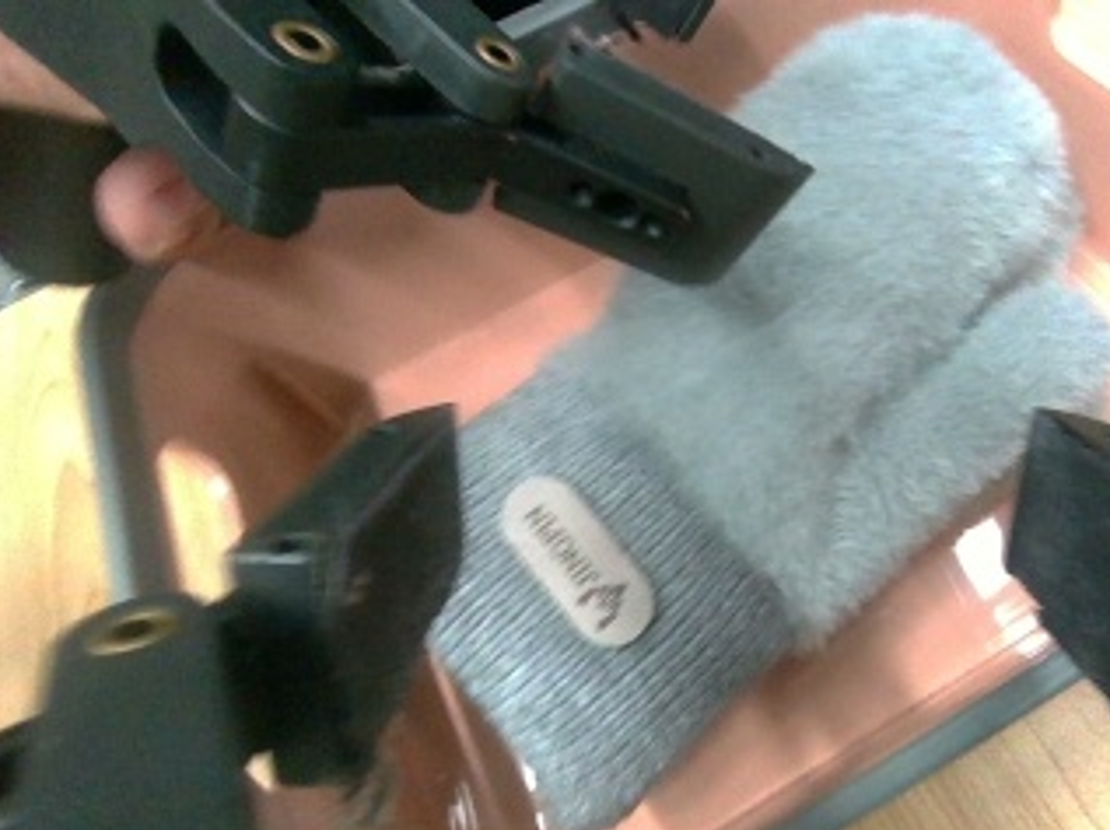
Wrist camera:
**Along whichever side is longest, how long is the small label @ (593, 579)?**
38 mm, roughly.

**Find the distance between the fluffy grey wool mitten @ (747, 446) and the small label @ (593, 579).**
Around 41 mm, point to point.

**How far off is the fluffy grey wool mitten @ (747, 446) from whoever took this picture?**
Around 157 mm.

